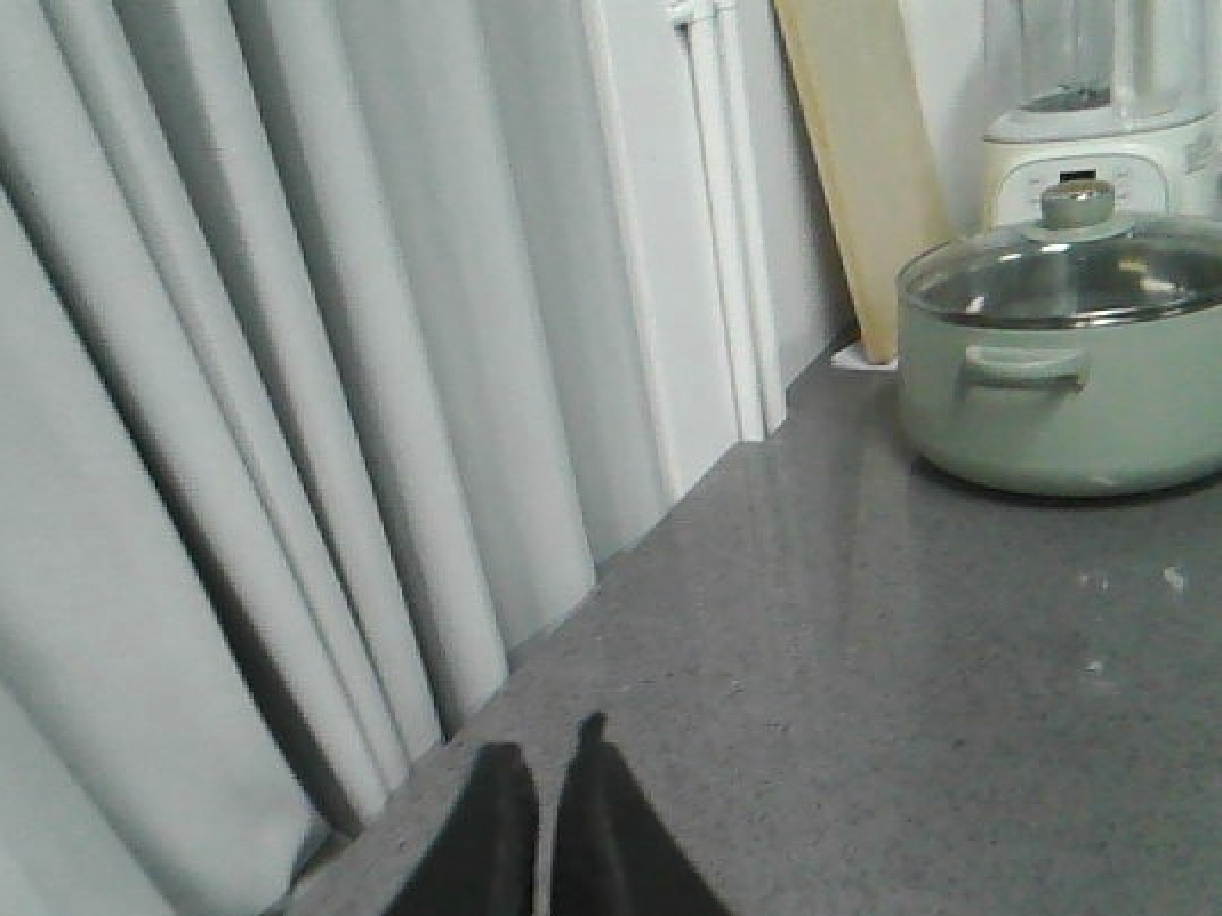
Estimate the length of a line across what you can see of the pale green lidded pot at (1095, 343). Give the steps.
Physical size ~ 21.2 cm
Opposite edges: (1087, 181), (1087, 496)
Size in the image = 496 - 181 = 315 px
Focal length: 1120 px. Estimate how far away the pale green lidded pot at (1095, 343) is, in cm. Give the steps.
Depth = focal length * physical size / size in the image = 1120 * 21.2 / 315 = 75.4 cm
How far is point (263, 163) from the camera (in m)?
0.539
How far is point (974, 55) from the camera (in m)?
1.091
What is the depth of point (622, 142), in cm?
76.7
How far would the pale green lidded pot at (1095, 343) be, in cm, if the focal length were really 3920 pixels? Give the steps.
Depth = focal length * physical size / size in the image = 3920 * 21.2 / 315 = 263.8 cm
